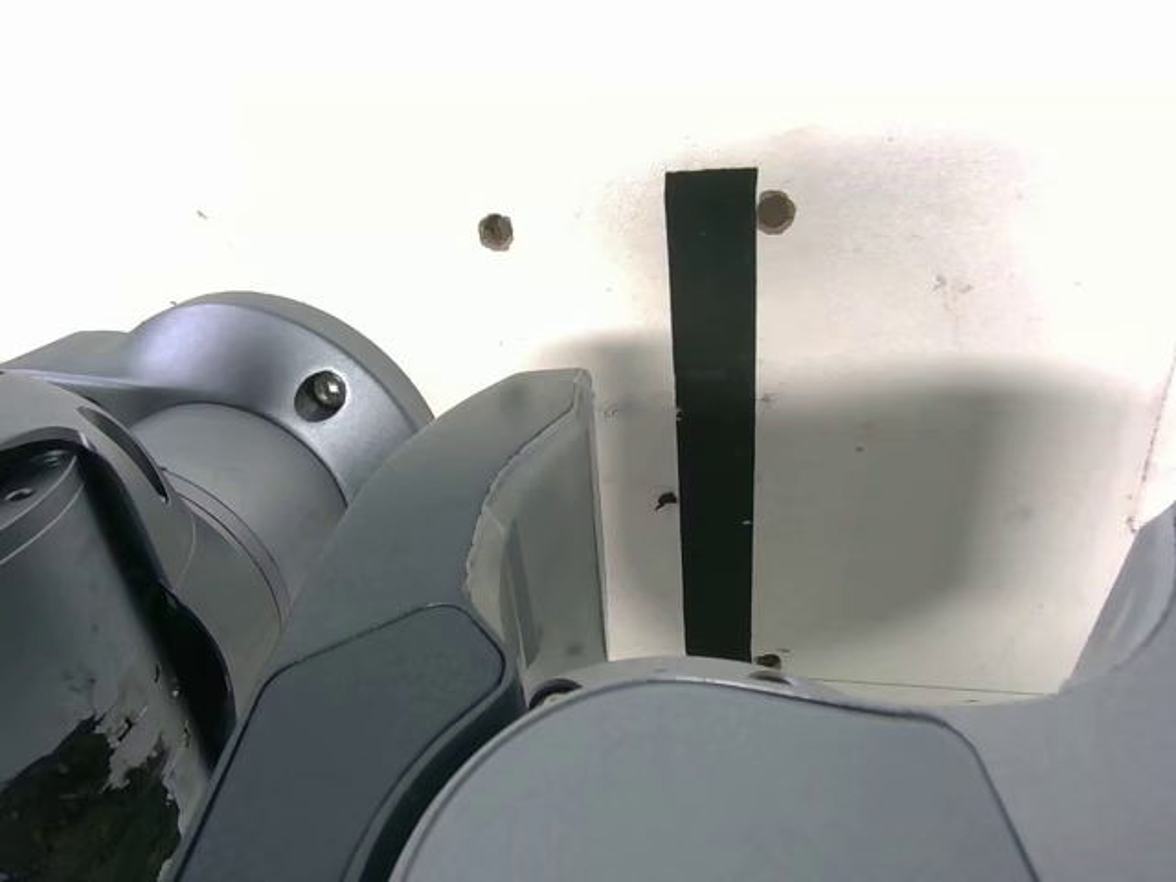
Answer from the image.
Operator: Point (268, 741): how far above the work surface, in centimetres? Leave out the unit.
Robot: 13.0
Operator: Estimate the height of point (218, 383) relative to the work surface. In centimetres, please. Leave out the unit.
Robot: 2.4
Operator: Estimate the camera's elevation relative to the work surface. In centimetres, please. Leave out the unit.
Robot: 16.8
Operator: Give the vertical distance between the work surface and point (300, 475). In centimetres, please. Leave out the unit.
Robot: 3.3
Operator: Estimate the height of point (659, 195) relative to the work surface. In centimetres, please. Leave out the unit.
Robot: 0.0
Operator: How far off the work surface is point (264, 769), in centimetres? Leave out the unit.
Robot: 13.3
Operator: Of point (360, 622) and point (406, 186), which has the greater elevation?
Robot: point (360, 622)
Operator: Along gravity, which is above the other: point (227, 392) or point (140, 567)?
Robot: point (140, 567)
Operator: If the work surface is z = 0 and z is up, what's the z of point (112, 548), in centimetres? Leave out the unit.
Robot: 9.5
